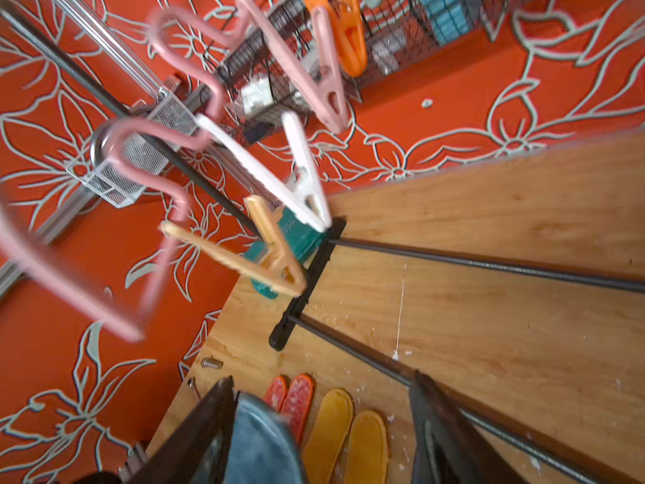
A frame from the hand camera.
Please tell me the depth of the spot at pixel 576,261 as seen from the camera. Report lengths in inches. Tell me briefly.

In this image, the depth of the spot at pixel 576,261 is roughly 13.5 inches.

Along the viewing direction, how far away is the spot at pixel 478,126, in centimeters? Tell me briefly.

The z-distance from the camera to the spot at pixel 478,126 is 50.1 centimeters.

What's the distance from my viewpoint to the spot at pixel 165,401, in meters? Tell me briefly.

The distance between the lens and the spot at pixel 165,401 is 0.746 meters.

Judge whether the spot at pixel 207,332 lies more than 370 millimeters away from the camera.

Yes

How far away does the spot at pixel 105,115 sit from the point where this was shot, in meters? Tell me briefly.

The camera is separated from the spot at pixel 105,115 by 0.664 meters.

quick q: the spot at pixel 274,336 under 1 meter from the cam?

Yes

